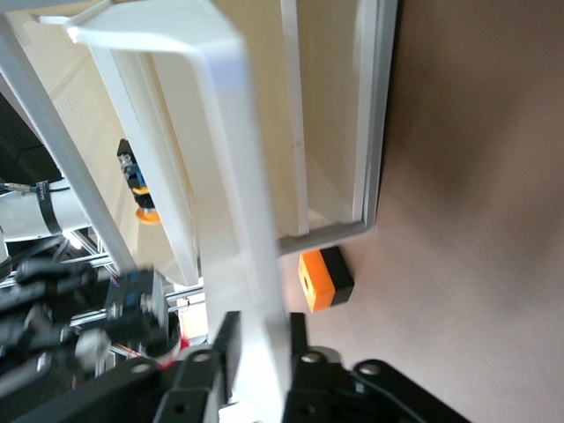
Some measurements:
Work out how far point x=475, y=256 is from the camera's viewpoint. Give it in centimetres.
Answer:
25.6 cm
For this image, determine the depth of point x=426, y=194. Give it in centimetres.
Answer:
29.9 cm
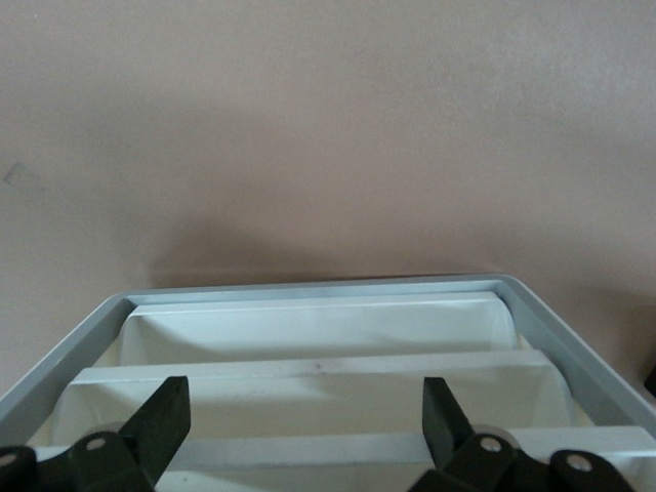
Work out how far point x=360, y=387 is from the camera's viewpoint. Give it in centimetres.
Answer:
20.3 cm
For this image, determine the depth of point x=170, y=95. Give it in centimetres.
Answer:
24.6 cm
